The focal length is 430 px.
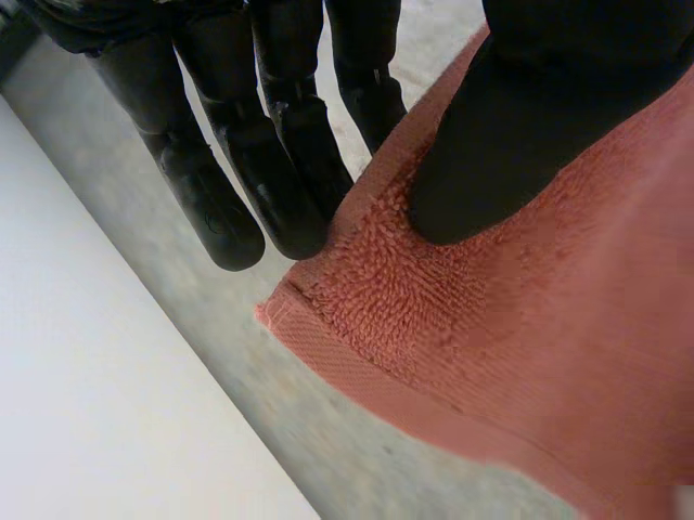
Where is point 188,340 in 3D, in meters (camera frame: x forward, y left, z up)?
(0.689, 0.259, -0.125)

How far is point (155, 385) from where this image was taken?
595 millimetres

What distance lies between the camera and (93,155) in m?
0.823

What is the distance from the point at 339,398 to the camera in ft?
1.910

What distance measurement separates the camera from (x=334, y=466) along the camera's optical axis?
56.2cm

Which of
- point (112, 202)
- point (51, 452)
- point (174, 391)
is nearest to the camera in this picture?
point (51, 452)

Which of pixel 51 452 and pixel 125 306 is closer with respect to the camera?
pixel 51 452

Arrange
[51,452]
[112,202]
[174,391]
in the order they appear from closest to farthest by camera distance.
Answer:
[51,452]
[174,391]
[112,202]

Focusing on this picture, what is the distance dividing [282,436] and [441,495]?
8.90 inches

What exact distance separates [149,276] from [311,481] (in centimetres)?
43.8

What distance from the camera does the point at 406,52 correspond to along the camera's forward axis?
1.756ft

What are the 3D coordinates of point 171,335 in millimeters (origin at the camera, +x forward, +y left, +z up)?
(684, 284, -116)

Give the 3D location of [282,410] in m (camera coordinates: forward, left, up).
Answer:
(0.606, 0.093, -0.209)

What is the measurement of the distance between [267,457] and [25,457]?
0.284 meters

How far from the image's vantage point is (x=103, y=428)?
1.654 ft

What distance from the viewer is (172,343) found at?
0.671 m

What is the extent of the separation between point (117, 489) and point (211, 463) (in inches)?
4.64

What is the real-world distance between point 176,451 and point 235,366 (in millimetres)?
145

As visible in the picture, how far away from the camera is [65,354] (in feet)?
1.792

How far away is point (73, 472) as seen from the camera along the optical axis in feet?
1.473

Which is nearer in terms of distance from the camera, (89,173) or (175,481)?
(175,481)

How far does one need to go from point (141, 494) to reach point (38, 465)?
10.9cm

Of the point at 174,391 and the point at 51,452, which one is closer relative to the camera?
the point at 51,452
